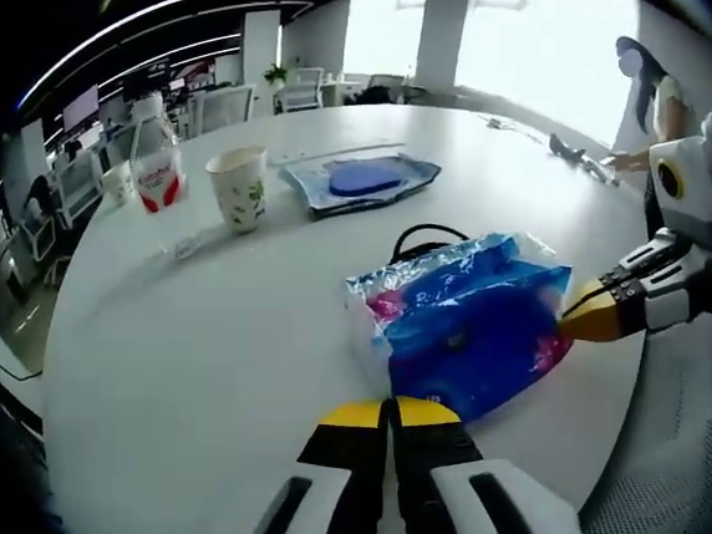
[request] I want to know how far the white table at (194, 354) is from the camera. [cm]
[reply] From the viewpoint of this photo, the white table at (194, 354) is 16.7 centimetres away.
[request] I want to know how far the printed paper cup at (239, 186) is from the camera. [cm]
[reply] From the viewpoint of this photo, the printed paper cup at (239, 186) is 23.6 centimetres away.
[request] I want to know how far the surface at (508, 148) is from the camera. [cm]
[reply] From the viewpoint of this photo, the surface at (508, 148) is 65.2 centimetres away.
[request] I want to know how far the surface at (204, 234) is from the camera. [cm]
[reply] From the viewpoint of this photo, the surface at (204, 234) is 27.8 centimetres away.
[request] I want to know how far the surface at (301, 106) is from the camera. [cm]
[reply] From the viewpoint of this photo, the surface at (301, 106) is 273.0 centimetres away.
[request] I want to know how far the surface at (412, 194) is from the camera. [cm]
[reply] From the viewpoint of this photo, the surface at (412, 194) is 34.7 centimetres away.
